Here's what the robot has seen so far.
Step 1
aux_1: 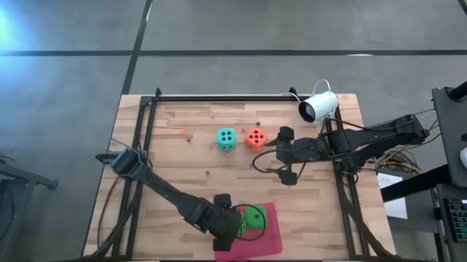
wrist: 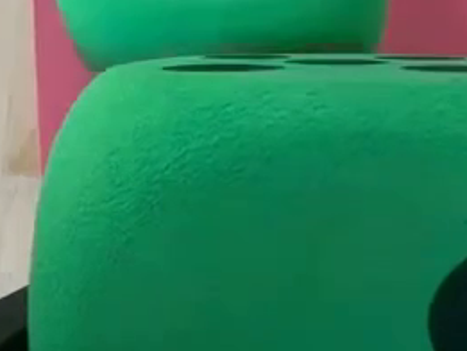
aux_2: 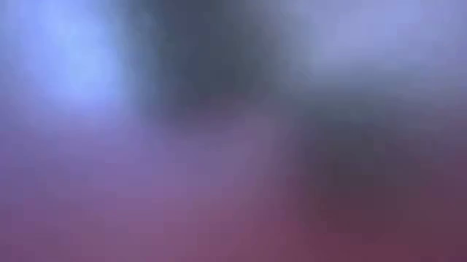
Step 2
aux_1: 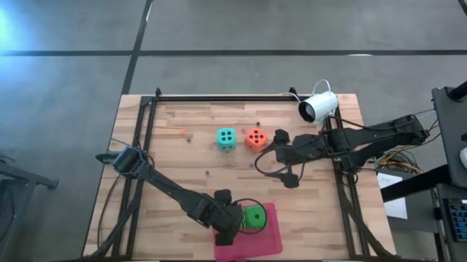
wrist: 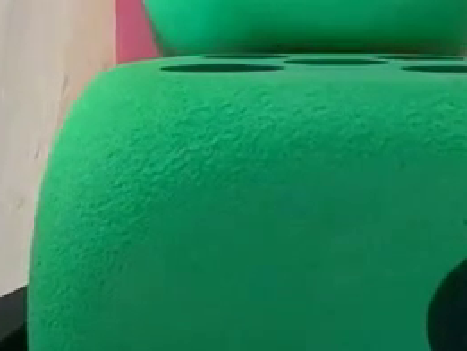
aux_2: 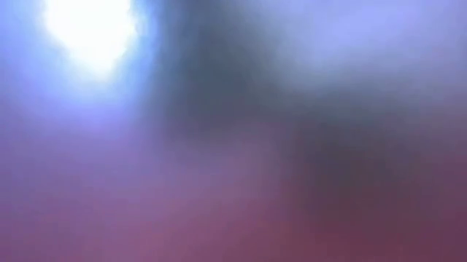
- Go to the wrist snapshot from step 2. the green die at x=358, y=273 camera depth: 0.060 m
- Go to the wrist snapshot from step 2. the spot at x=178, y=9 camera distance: 0.121 m
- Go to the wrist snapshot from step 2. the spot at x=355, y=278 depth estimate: 0.060 m
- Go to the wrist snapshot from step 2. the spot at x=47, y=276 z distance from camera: 0.066 m
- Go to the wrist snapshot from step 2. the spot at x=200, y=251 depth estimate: 0.061 m
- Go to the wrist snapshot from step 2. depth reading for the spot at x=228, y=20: 0.116 m
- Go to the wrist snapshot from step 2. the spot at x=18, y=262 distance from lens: 0.193 m
